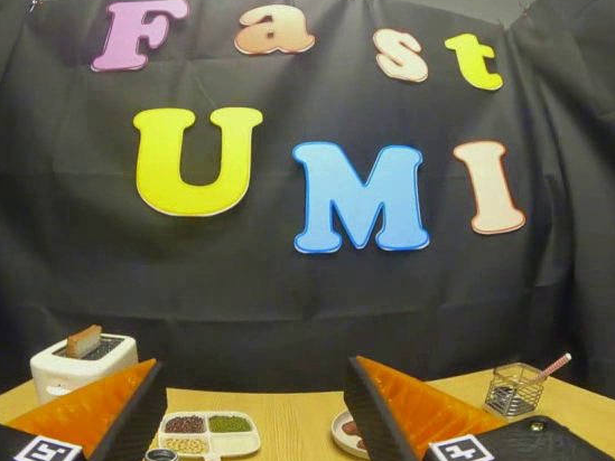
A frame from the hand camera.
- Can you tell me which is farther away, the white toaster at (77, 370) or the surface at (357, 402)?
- the white toaster at (77, 370)
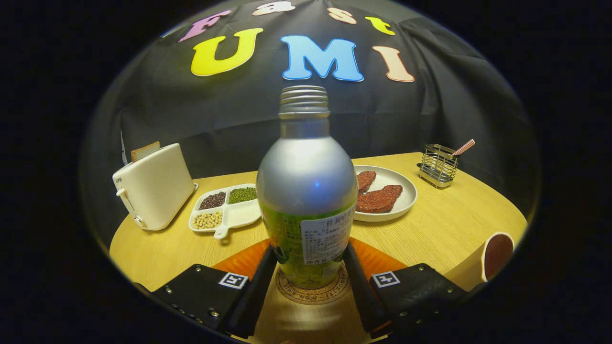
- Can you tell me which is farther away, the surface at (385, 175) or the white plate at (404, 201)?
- the surface at (385, 175)
